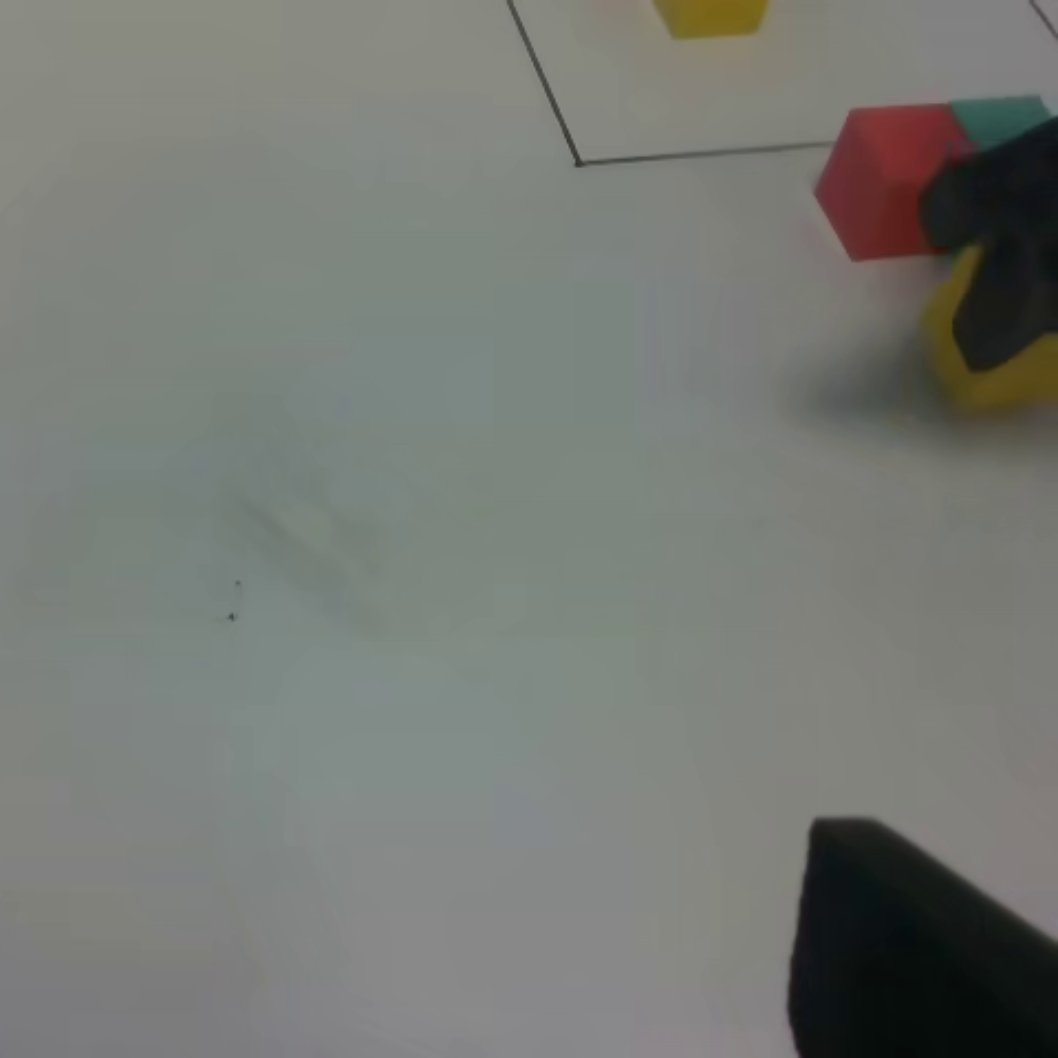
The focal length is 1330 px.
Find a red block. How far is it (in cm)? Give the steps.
Position in the image: (887, 179)
Opposite edges: (861, 259), (917, 107)
Apparent size = √((917 − 861)² + (259 − 107)²) = 162 px
True size ≈ 5.8 cm
Depth = focal length × true size ÷ apparent size = 1330 × 5.8 ÷ 162 = 47.6 cm
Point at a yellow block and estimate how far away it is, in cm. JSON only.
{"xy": [992, 375], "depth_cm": 45.7}
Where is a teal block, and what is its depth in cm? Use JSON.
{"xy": [997, 122], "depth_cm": 49.3}
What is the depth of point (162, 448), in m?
0.43
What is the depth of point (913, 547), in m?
0.43
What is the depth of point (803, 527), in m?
0.43
